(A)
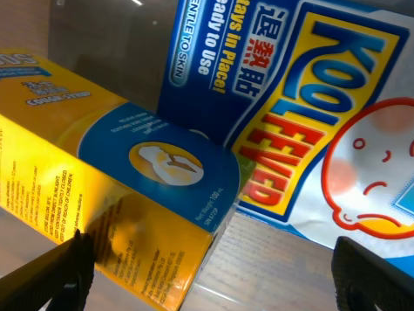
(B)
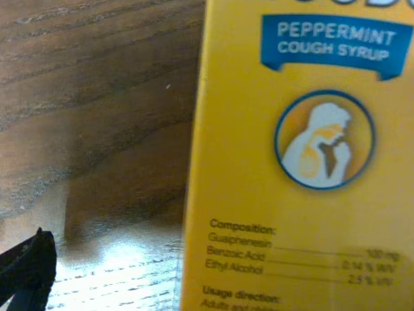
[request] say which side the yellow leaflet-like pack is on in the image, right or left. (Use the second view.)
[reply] Right.
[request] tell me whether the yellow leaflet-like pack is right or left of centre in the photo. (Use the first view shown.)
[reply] Left.
